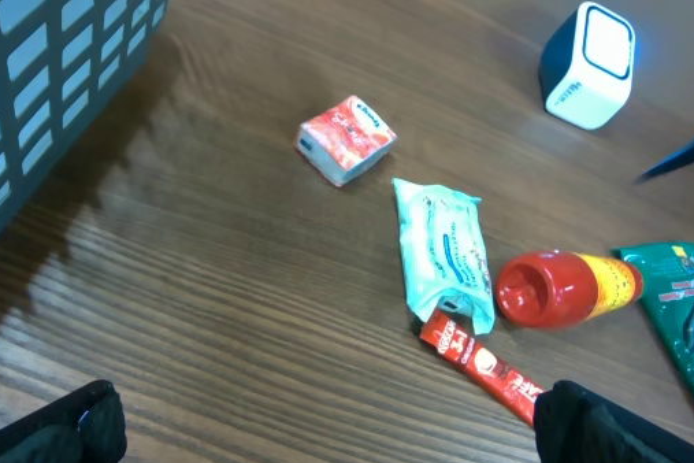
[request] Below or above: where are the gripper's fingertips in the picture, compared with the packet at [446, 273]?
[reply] below
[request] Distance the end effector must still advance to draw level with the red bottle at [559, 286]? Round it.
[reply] 20 cm
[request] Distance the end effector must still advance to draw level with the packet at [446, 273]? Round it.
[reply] 20 cm
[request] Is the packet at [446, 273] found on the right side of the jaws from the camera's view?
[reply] yes
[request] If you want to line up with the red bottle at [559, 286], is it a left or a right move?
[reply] right
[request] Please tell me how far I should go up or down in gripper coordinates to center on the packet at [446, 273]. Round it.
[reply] 8 cm down
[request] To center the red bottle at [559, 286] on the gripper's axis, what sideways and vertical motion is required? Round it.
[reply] 16 cm to the right; 9 cm down
